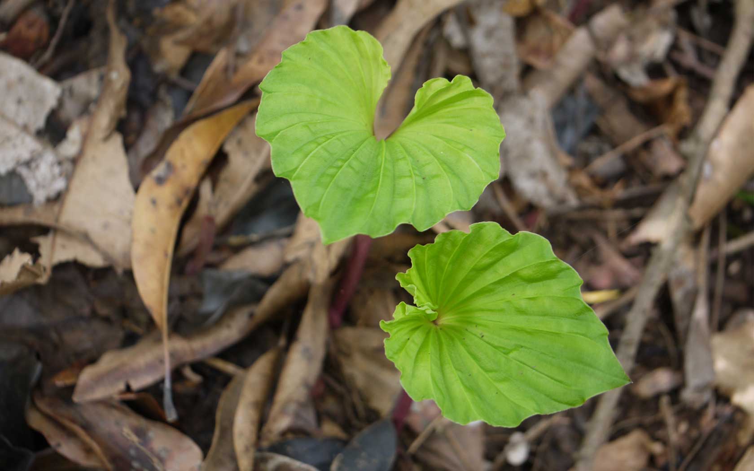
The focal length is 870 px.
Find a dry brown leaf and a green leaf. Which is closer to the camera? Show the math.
Dry brown leaf: pixel (104, 167), depth ≈ 32.1 cm
Green leaf: pixel (351, 150), depth ≈ 24.0 cm
Comparison: 24.0 < 32.1
Closer to the camera: green leaf
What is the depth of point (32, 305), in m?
0.30
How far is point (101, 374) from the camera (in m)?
0.30
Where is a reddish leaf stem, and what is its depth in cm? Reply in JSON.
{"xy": [349, 280], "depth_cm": 31.7}
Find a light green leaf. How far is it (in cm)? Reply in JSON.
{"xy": [497, 329], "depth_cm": 24.4}
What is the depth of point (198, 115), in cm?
32.3
